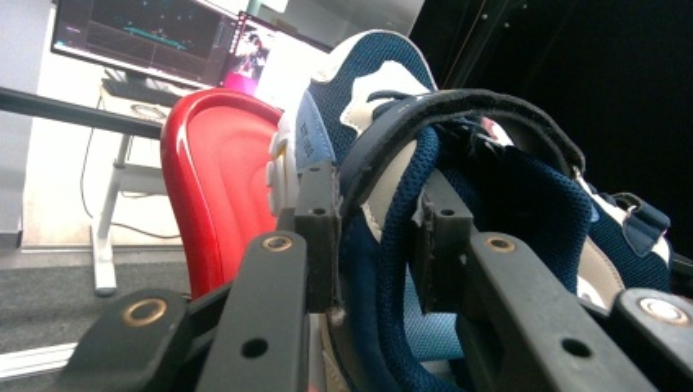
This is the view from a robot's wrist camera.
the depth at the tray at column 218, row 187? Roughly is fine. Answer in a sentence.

It's 23 cm away.

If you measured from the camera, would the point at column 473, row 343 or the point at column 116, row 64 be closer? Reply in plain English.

The point at column 473, row 343, by the look of it.

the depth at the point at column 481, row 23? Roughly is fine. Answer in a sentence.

The camera is 140 cm from the point at column 481, row 23.

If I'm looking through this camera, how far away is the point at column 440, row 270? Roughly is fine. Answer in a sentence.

It's about 8 cm away.

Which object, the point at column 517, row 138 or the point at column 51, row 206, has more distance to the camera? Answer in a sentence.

That would be the point at column 51, row 206.

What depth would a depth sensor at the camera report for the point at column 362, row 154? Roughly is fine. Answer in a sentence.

It's 10 cm away.

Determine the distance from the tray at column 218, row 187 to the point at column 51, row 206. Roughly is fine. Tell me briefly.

Approximately 193 cm.

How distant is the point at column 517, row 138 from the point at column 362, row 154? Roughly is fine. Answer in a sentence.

It's about 5 cm.

